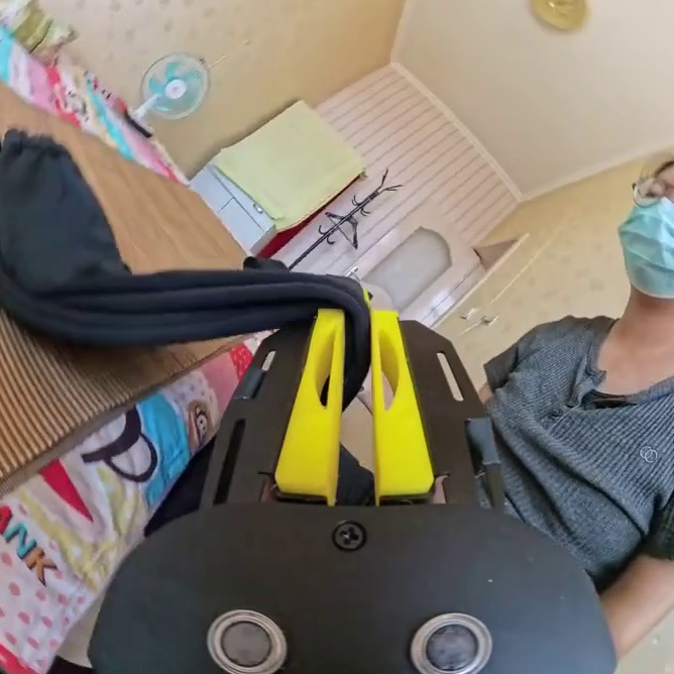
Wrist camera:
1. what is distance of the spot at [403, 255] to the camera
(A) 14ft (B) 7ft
B
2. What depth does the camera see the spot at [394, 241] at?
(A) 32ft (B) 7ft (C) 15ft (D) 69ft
B
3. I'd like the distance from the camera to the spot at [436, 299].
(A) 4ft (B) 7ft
B
